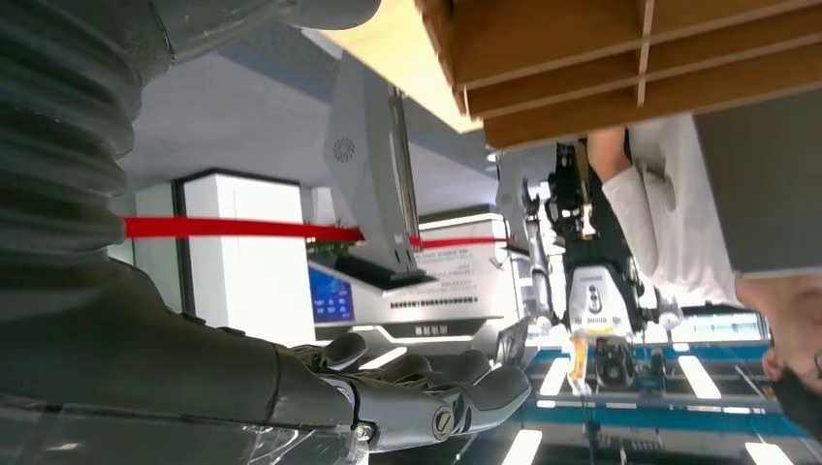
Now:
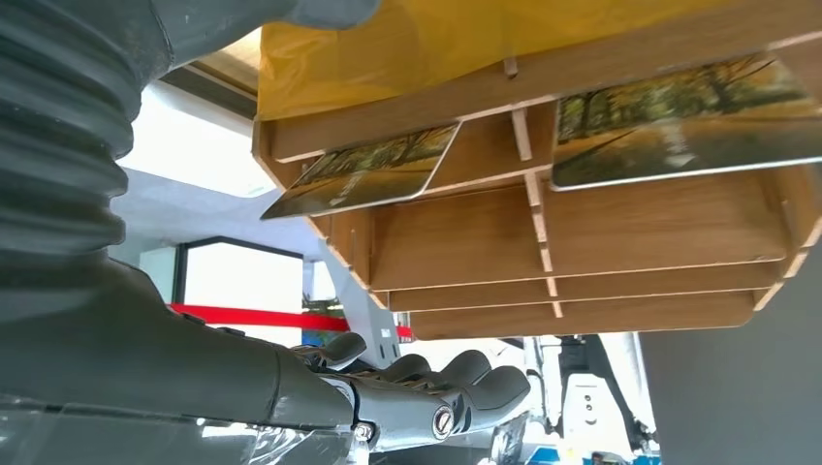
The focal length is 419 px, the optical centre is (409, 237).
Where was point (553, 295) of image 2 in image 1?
[642, 71]
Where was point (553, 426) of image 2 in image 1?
[559, 319]
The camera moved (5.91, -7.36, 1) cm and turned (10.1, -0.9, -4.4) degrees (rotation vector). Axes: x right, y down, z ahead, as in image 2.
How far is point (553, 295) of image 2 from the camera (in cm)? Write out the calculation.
Same point in image 1: (642, 71)
Lens distortion: small
Corrected for the turn = (642, 71) rotated by (-10.1, 0.9, 4.4) degrees = (648, 168)
Disparity in y = 168 − 295 = -127 px
Pixels from centre = 168 − 237 = -69 px
Depth = (focal length × move down − pixels from centre × move ahead) / disparity = (419 × (-7.36) − (-69) × 1) / (-127) = (-3083.84 − (-69)) / (-127) = -3014.84 / (-127) = 23.7 cm
